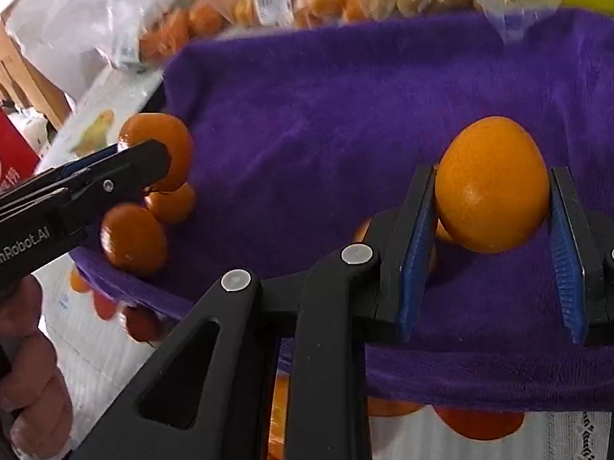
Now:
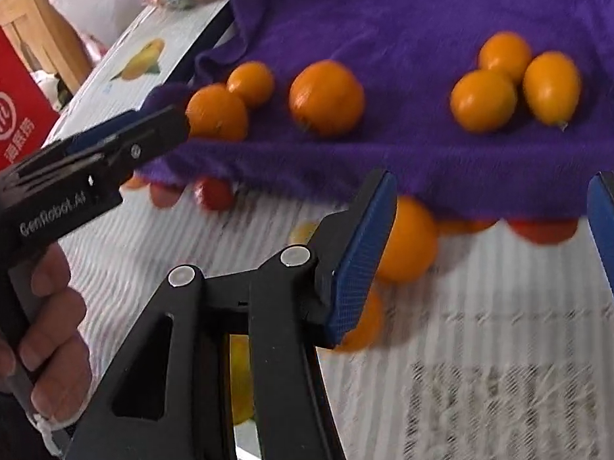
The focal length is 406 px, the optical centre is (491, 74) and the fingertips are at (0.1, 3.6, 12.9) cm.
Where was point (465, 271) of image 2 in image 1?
[389, 455]
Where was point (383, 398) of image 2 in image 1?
out of view
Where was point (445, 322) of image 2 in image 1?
out of view
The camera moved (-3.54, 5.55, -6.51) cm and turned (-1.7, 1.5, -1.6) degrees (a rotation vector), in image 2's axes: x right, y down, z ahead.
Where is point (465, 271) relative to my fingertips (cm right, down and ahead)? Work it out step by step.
Same point in image 1: (389, 455)
Lens distortion: too large to triangulate
Estimated depth ≈ 17.0 cm
Right of the camera ≈ -1.2 cm
Down from the camera ≈ 9.0 cm
Offset = (right, down, depth) - fingertips = (-1.2, 9.0, 17.0) - (0.1, 3.6, 12.9) = (-1.3, 5.4, 4.1) cm
Is that point where the fingertips would close? no
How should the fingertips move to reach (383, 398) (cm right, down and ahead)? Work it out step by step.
Same point in image 1: out of view, so can't triangulate
Estimated depth ≈ 12.2 cm
Right of the camera ≈ -4.4 cm
Down from the camera ≈ 13.2 cm
Offset = (right, down, depth) - fingertips = (-4.4, 13.2, 12.2) - (0.1, 3.6, 12.9) = (-4.5, 9.6, -0.7) cm
Is that point where the fingertips would close? no
